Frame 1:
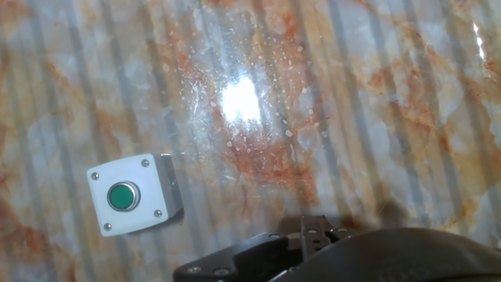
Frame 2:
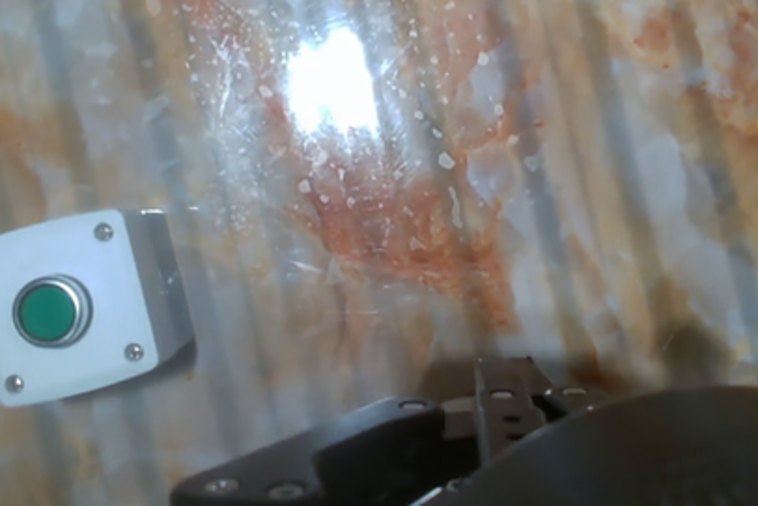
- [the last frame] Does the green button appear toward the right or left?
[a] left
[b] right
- a
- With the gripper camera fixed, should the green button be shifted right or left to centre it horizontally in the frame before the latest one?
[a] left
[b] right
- b
